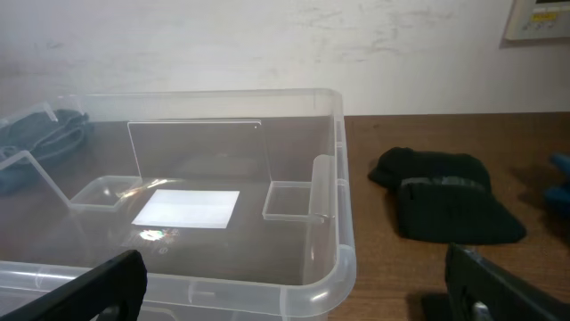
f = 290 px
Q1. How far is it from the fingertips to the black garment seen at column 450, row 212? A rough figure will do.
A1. 286 mm

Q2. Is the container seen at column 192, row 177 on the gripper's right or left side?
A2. left

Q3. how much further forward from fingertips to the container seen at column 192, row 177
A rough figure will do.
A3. 309 mm

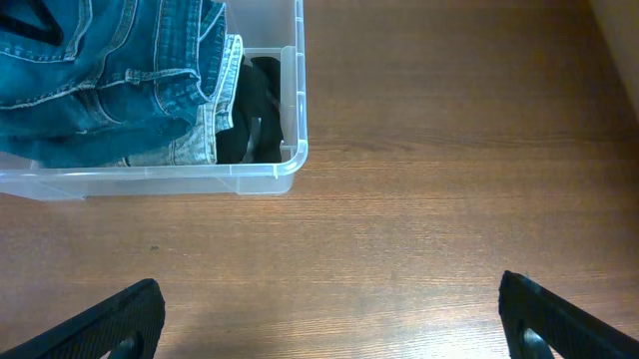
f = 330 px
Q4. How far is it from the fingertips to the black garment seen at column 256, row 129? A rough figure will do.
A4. 315 mm

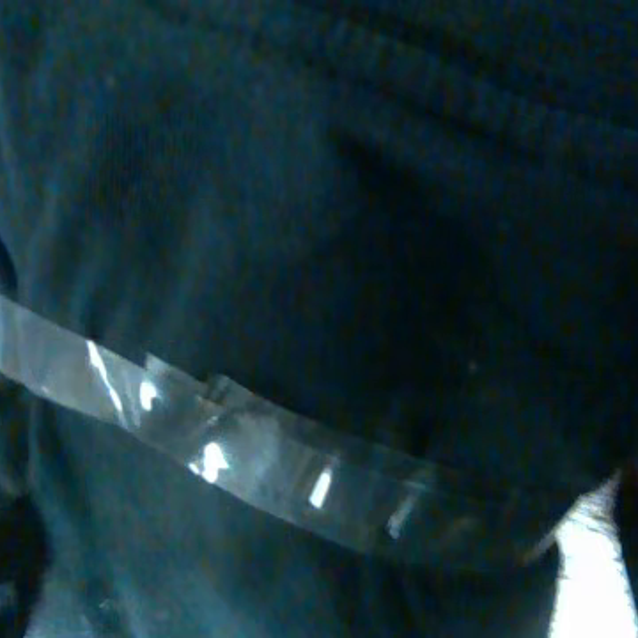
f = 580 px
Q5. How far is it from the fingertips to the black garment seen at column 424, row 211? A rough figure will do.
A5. 55 mm

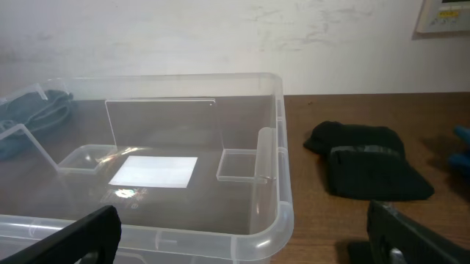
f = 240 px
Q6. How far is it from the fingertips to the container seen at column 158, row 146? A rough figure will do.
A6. 363 mm

